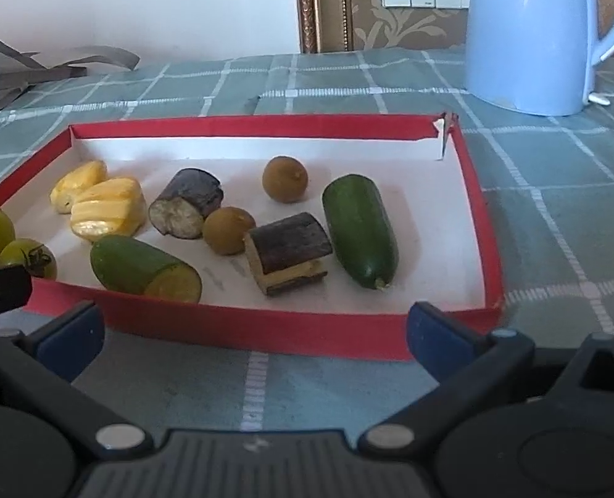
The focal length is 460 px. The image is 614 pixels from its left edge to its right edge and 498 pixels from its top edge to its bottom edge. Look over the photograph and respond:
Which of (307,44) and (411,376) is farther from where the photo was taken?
(307,44)

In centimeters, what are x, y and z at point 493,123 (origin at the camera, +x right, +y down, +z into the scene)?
(17.9, -11.3, 39.8)

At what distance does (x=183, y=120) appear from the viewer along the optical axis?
0.340 meters

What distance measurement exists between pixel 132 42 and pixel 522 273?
0.766 meters

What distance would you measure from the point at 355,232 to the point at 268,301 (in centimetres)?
5.5

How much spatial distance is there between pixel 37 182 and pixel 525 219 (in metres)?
0.357

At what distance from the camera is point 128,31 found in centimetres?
72.0

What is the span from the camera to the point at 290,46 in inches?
29.49

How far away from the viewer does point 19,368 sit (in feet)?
0.225

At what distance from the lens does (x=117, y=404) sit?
0.182 m

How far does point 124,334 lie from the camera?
213 mm

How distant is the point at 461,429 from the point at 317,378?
0.449ft

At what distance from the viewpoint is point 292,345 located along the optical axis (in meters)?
0.196

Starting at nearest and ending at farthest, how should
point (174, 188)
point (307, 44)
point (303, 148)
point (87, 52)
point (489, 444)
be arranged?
point (489, 444)
point (174, 188)
point (303, 148)
point (87, 52)
point (307, 44)

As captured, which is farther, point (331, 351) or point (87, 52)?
point (87, 52)

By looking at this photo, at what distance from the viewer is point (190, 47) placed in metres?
0.745

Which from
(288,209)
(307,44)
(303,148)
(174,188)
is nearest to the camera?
(174,188)

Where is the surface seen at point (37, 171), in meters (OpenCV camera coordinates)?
(-0.212, -0.057, 0.316)

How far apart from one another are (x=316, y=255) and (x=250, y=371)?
0.207 feet

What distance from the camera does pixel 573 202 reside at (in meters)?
0.286

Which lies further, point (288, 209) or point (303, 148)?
point (303, 148)

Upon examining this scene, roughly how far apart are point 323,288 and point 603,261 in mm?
172

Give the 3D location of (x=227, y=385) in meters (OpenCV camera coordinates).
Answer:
(-0.033, 0.060, 0.191)
